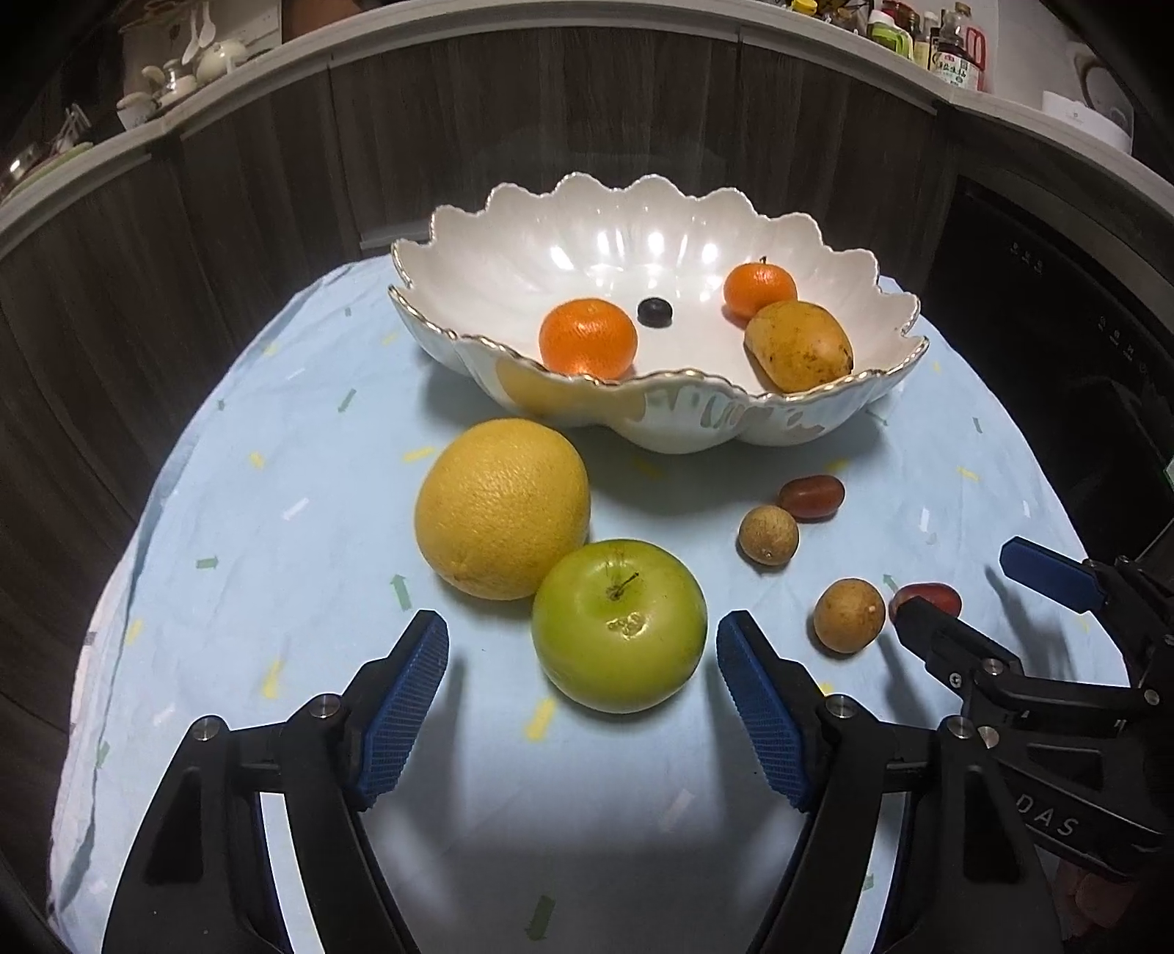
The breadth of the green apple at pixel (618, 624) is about 45 millimetres.
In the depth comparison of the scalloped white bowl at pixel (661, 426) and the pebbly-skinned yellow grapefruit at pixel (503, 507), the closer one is the pebbly-skinned yellow grapefruit.
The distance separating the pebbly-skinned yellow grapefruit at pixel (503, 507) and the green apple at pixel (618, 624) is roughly 43 millimetres.
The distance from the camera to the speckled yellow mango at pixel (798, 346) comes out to 188 millimetres.
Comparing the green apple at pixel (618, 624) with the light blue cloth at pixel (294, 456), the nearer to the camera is the green apple.
